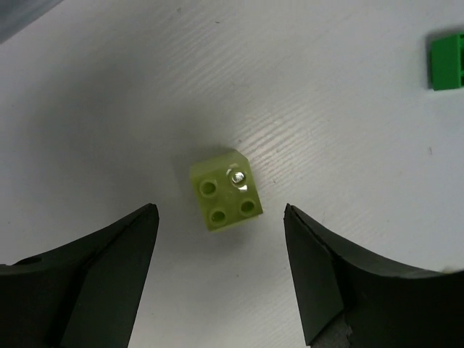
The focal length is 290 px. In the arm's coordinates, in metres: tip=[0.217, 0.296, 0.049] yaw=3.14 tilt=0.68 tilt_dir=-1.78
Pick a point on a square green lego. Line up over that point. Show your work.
Square green lego: at (225, 186)
Spot straight below the gripper: (220, 209)
Error right in the picture ~ 0.002 m
Error up in the picture ~ 0.013 m
Picture right, in the arm's axes = (cos(yaw), sin(yaw)) = (cos(3.14), sin(3.14)) = (-1.000, 0.002)
Picture up, in the arm's axes = (-sin(yaw), cos(yaw)) = (-0.002, -1.000)
Move = error right * picture right + error up * picture up = 0.002 * (-1.000, 0.002) + 0.013 * (-0.002, -1.000) = (-0.002, -0.013) m
Goal = tip + move = (0.217, 0.296) + (-0.002, -0.013) = (0.215, 0.283) m
Distance to move = sqrt((-0.002)**2 + (-0.013)**2) = 0.013 m
Lined up before the move (within 0.02 m)? 0.013 < 0.02, so yes
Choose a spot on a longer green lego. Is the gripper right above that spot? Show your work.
Longer green lego: at (446, 54)
Spot straight below the gripper: (220, 209)
Error right in the picture ~ 0.142 m
Error up in the picture ~ 0.086 m
Picture right, in the arm's axes = (cos(yaw), sin(yaw)) = (cos(3.14), sin(3.14)) = (-1.000, 0.002)
Picture up, in the arm's axes = (-sin(yaw), cos(yaw)) = (-0.002, -1.000)
Move = error right * picture right + error up * picture up = 0.142 * (-1.000, 0.002) + 0.086 * (-0.002, -1.000) = (-0.142, -0.086) m
Goal = tip + move = (0.217, 0.296) + (-0.142, -0.086) = (0.075, 0.210) m
Distance to move = sqrt((-0.142)**2 + (-0.086)**2) = 0.166 m
Lined up (within 0.02 m)? 0.166 >= 0.02, so no
